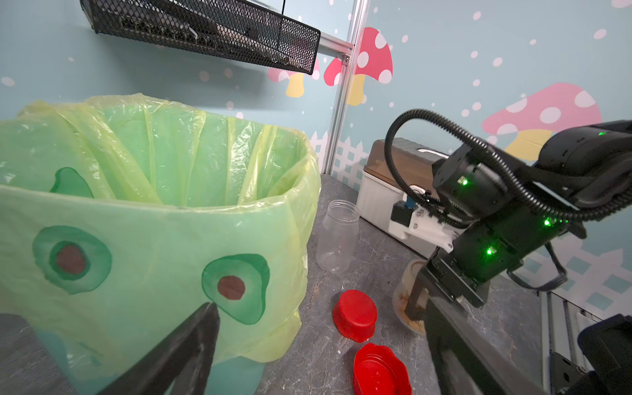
The side-to-side move that centers the gripper on the red lid at 354,309 is 6 cm right.
